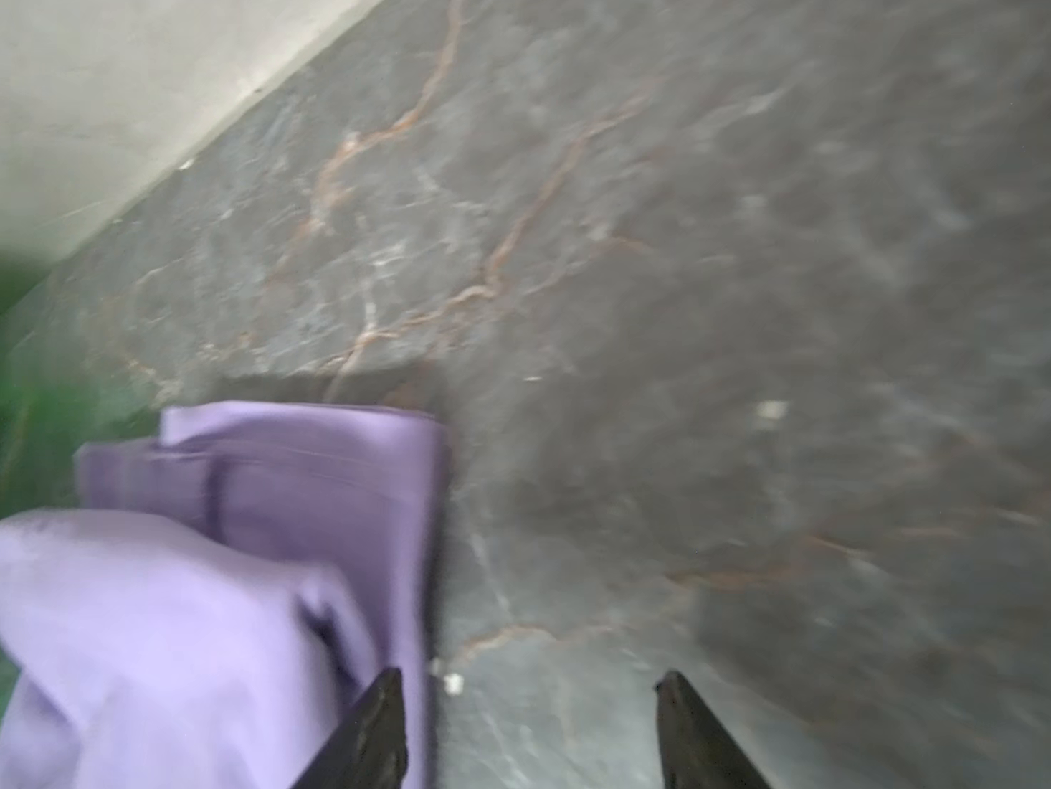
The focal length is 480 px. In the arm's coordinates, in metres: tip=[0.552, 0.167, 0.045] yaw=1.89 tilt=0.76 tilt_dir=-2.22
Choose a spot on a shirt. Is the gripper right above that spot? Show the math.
Shirt: at (171, 619)
Going straight down, the gripper lands at: (579, 649)
Offset right in the picture ≈ -0.125 m
Offset up in the picture ≈ -0.001 m
Picture right, in the arm's axes = (cos(yaw), sin(yaw)) = (cos(1.89), sin(1.89)) = (-0.314, 0.949)
Picture up, in the arm's axes = (-sin(yaw), cos(yaw)) = (-0.949, -0.314)
Move = offset right × picture right + offset up × picture up = -0.125 × (-0.314, 0.949) + (-0.001) × (-0.949, -0.314) = (0.040, -0.118) m
Target = tip + move = (0.552, 0.167) + (0.040, -0.118) = (0.592, 0.049) m
Length of the move = √(0.040² + (-0.118)²) = 0.125 m
Lined up (within 0.02 m)? 0.125 ≥ 0.02, so no
